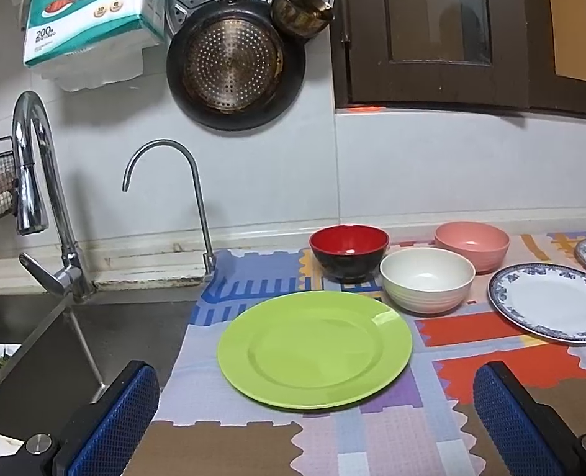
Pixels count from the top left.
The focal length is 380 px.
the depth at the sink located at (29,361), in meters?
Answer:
0.462 m, roughly.
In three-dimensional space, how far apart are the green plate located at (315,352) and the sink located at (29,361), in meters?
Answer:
approx 0.439 m
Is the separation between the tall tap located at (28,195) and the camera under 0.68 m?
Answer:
Yes.
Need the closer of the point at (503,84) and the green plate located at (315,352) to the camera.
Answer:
Looks like the green plate located at (315,352).
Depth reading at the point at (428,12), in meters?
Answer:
Maybe 0.565 m.
